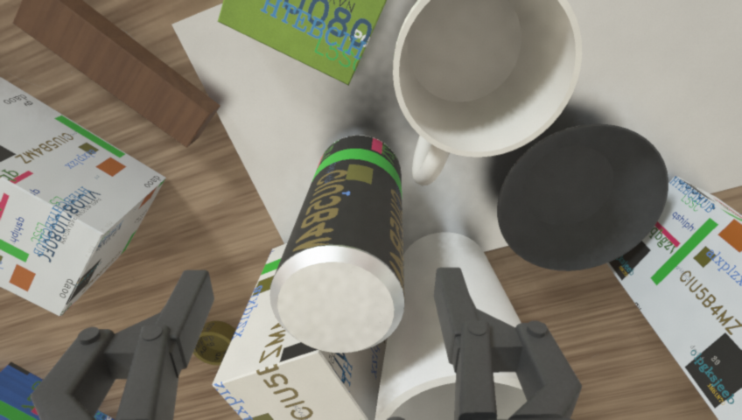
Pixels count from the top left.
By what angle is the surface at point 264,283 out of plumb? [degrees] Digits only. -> 0
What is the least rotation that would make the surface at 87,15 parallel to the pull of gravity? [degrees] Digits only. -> 1
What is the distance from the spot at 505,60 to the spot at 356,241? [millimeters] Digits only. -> 147
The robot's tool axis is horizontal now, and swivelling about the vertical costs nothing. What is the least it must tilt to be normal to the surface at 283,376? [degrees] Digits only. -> 90
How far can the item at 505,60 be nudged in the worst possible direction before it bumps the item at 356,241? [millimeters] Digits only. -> 10
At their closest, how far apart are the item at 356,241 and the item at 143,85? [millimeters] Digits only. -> 68
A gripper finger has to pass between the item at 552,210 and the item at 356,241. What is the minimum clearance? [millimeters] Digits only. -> 57
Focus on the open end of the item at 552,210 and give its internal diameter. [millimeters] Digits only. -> 94
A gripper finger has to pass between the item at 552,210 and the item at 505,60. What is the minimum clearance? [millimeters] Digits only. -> 27
